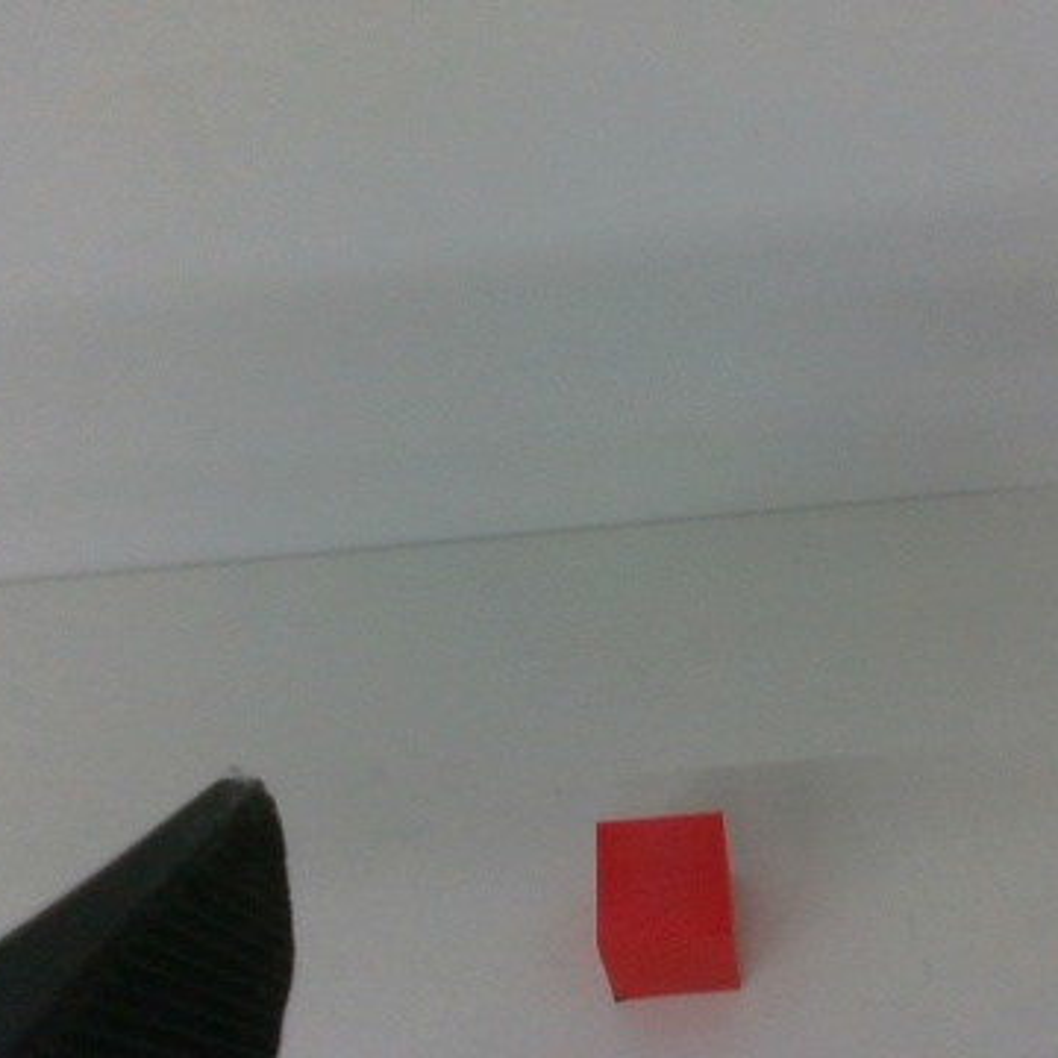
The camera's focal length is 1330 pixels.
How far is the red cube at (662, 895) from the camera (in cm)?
50.0
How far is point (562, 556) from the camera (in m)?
0.670
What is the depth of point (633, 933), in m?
0.490
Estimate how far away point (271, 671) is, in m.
0.640
